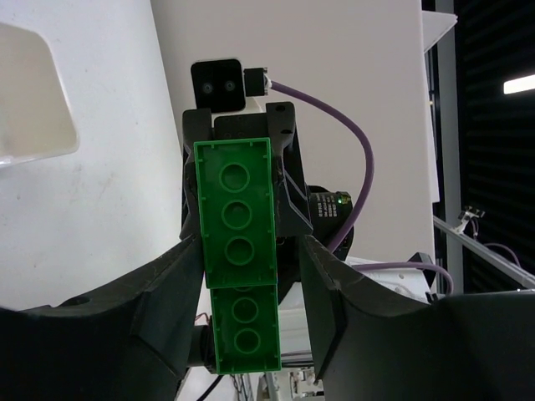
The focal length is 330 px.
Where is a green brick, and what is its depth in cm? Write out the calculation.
Position in the image: (244, 312)
Edges: (214, 331), (277, 327)
Span in pixels = sqrt((277 - 214)**2 + (331 - 327)**2) = 63 px
Physical span ~ 3.0 cm
Distance = focal length * physical span / span in pixels = 330 * 3.0 / 63 = 15.7 cm
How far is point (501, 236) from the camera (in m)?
3.624
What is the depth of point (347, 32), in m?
0.675
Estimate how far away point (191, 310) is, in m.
0.122
